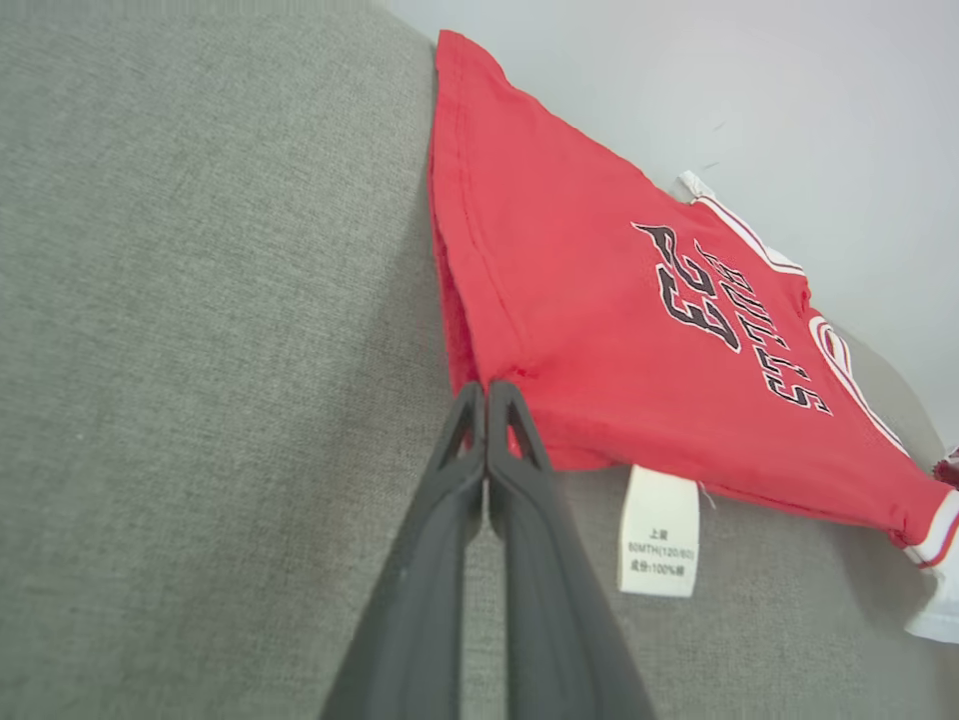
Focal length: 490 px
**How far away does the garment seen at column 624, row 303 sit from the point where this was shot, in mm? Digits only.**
221

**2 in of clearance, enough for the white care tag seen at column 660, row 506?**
Yes

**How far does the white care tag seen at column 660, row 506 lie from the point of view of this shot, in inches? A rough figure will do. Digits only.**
5

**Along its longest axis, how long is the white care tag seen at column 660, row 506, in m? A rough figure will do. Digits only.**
0.03

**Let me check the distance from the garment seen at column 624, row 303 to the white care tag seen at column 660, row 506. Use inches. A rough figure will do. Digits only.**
4

